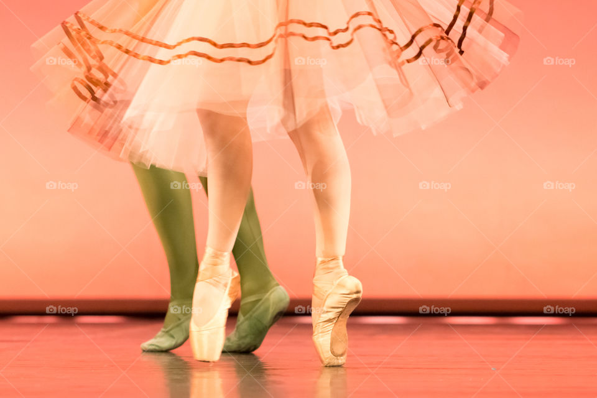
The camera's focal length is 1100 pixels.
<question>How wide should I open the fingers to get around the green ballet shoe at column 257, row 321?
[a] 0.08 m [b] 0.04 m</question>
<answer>a</answer>
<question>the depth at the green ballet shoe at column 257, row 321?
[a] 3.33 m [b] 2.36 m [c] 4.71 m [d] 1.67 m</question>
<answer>b</answer>
